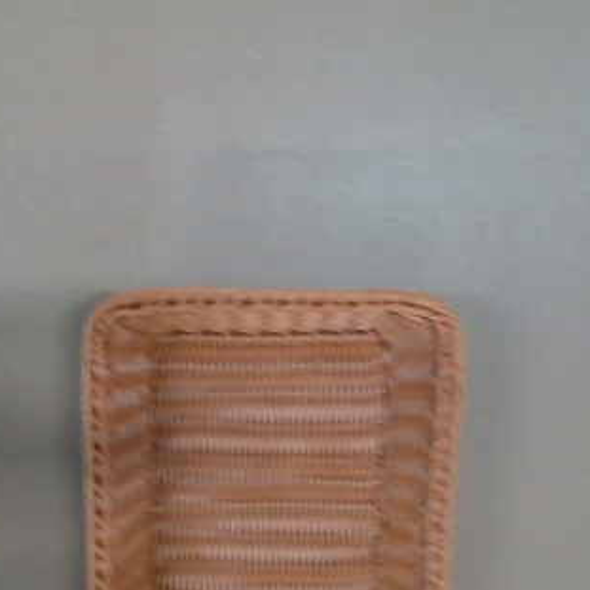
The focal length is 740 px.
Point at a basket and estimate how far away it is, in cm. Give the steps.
Location: (95, 534)
Edge pixels: (85, 525), (447, 531)
Apparent size = sqrt((447 - 85)**2 + (531 - 525)**2) = 362 px
Real size ~ 24.7 cm
Depth = focal length * real size / apparent size = 740 * 24.7 / 362 = 50.5 cm
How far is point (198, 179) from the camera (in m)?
0.516
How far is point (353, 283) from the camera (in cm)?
52.7
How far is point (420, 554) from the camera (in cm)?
51.1
